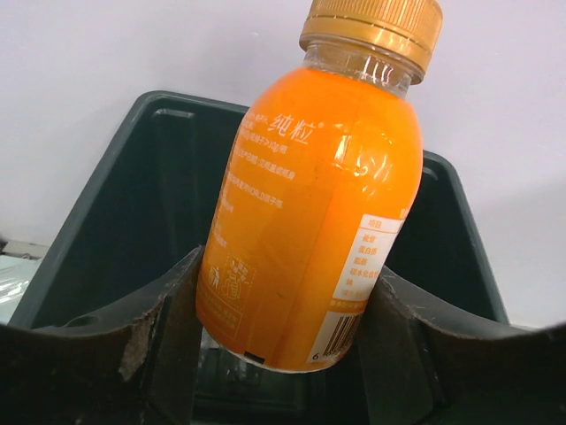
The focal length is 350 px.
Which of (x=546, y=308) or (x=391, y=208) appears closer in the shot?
(x=391, y=208)

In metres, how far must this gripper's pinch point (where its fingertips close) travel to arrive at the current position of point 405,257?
0.28

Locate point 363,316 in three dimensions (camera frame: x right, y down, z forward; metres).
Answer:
(0.017, 0.023, 0.077)

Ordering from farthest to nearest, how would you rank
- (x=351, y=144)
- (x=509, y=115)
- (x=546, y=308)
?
(x=546, y=308) > (x=509, y=115) > (x=351, y=144)

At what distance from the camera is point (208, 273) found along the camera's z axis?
0.384 ft

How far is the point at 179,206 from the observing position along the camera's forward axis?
41.8 cm

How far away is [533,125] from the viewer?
334 mm

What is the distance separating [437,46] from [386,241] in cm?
24.6

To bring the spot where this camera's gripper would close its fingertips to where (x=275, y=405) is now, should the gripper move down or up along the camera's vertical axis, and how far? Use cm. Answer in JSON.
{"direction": "down", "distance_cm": 23.4}

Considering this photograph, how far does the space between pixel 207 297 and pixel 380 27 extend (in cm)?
8.7

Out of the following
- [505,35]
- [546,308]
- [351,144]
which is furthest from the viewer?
[546,308]

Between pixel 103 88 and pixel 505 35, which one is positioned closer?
pixel 505 35

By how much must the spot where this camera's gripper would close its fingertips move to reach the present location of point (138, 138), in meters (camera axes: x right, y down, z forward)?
(-0.125, -0.083, 0.146)

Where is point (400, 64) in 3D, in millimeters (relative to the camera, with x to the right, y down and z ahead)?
(33, -44, 100)

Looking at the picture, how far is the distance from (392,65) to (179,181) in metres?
0.32

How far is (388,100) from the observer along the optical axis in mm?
102

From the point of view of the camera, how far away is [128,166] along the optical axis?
283mm

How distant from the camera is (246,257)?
0.10 metres

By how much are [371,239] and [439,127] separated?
0.948 ft

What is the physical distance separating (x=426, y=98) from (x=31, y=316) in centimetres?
34.0

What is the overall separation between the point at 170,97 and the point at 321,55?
0.804ft

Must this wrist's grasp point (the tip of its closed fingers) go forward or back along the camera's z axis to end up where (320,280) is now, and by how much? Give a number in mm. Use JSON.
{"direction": "back", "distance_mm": 49}

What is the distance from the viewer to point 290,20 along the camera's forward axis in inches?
10.69

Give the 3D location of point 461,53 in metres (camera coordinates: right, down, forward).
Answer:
(0.146, -0.134, 0.285)

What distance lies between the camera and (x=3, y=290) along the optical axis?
1.583 feet

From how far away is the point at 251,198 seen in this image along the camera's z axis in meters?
0.10

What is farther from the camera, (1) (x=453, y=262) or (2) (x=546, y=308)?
(2) (x=546, y=308)
